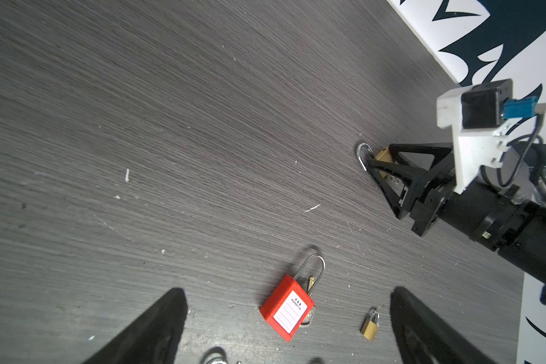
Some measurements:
Between the small brass padlock at (369, 329) and the red padlock at (289, 304), the one that comes first in depth is the red padlock.
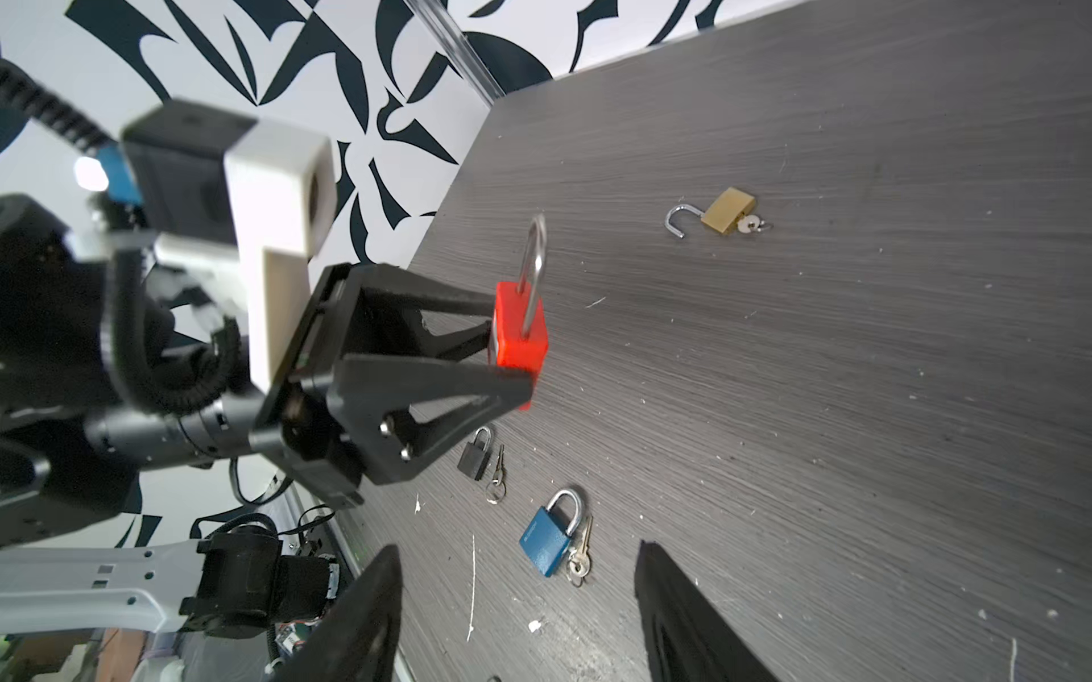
Between the blue padlock at (544, 541) and the red padlock at (517, 344), the one that comes first in depth is the red padlock.
